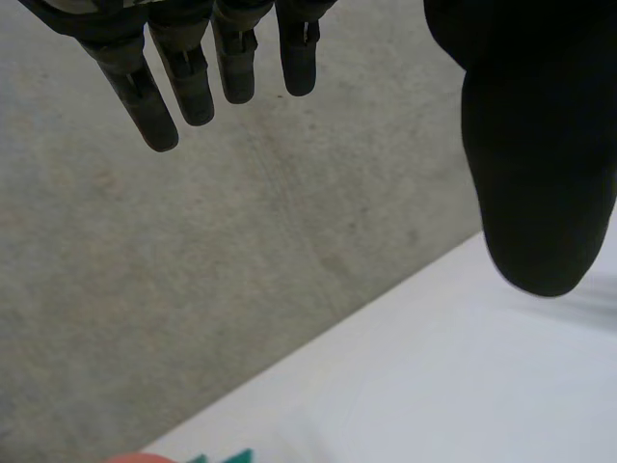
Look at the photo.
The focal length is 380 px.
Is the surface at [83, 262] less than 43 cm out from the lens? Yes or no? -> no
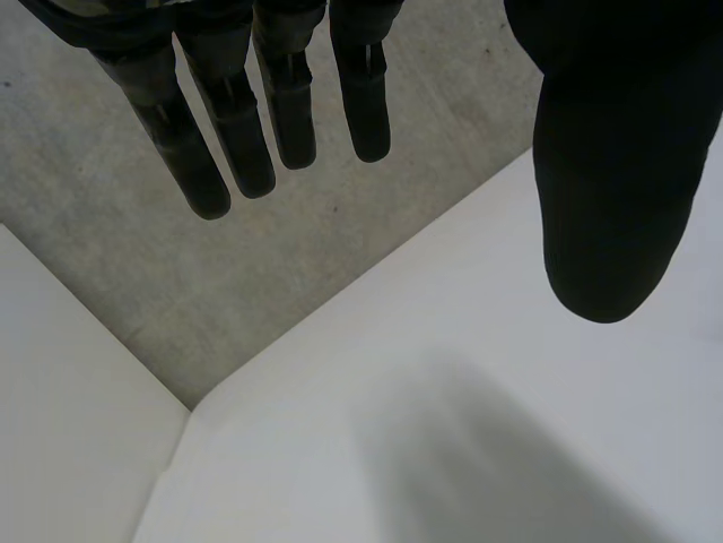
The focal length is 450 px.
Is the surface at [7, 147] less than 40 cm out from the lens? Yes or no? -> no
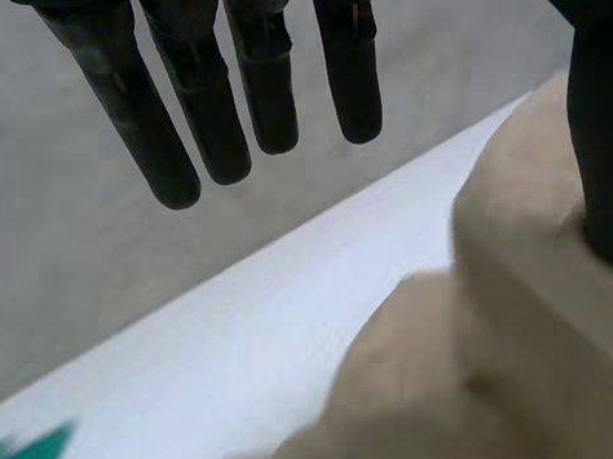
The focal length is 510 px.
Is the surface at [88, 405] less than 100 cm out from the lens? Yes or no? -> yes
